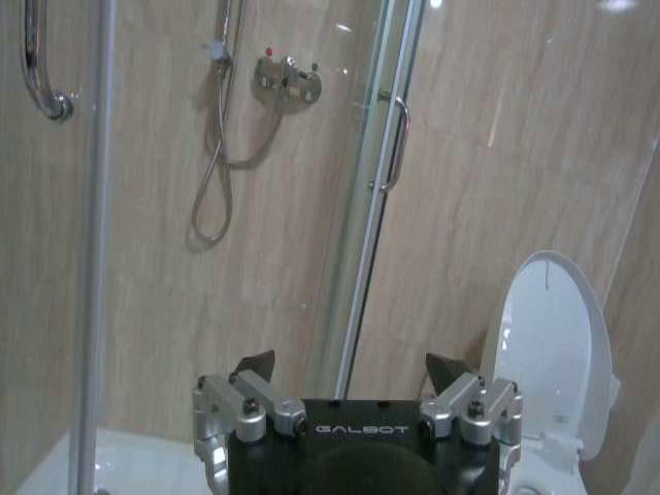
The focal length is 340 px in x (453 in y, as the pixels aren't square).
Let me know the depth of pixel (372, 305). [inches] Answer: 47.5 in
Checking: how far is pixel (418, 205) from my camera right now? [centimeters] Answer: 118.8 cm
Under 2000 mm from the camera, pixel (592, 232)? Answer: yes
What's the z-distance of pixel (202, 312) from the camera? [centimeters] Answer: 113.2 cm
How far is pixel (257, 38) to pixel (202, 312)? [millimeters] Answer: 688 mm
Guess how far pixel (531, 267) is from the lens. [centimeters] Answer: 102.6 cm
